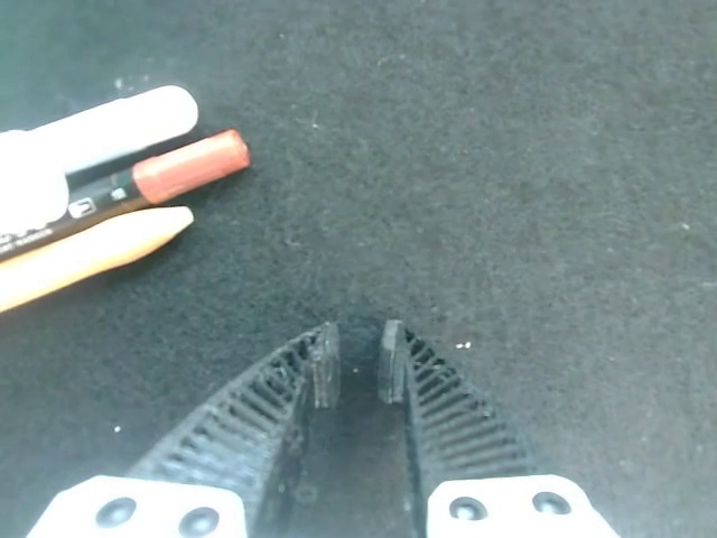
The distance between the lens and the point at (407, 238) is 13.8 centimeters.
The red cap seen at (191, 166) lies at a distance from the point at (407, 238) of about 6.0 centimeters.
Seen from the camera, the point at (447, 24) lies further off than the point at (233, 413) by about 3.9 centimeters.
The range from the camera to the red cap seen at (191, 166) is 13.1 centimeters.
